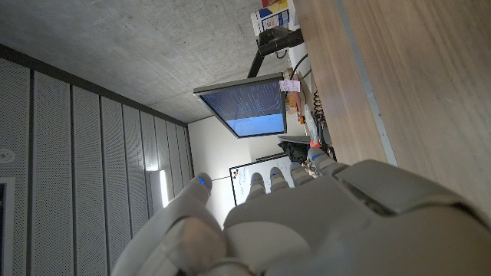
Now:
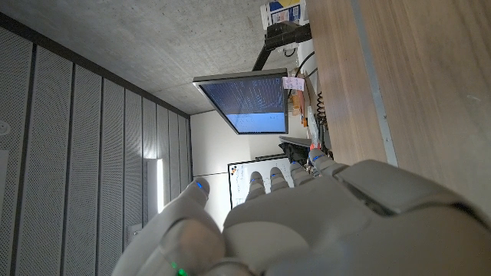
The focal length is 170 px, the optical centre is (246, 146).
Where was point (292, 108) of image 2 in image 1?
[288, 107]
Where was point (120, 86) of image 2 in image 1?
[118, 102]
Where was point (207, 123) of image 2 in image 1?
[205, 130]
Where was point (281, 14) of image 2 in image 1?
[271, 19]
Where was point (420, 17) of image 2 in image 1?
[400, 33]
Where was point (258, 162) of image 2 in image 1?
[259, 164]
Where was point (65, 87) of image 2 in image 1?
[64, 108]
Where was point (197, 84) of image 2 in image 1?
[197, 95]
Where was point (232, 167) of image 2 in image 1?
[233, 171]
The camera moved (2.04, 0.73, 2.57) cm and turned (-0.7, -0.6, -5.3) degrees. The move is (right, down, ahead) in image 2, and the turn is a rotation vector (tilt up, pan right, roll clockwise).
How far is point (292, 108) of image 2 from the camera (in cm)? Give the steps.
Same point in image 1: (288, 107)
Lens distortion: small
Corrected for the turn = (288, 107) rotated by (0.7, 0.6, 5.3) degrees = (294, 109)
Disparity in x = 294 - 292 = 2 px, too small to triangulate
Depth by eye ≈ 161.4 cm
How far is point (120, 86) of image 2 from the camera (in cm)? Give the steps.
Same point in image 1: (118, 102)
Lens distortion: small
Corrected for the turn = (118, 102) rotated by (0.7, 0.6, 5.3) degrees = (125, 89)
Disparity in x = 125 - 120 = 5 px, too small to triangulate
Depth by eye ≈ 162.5 cm
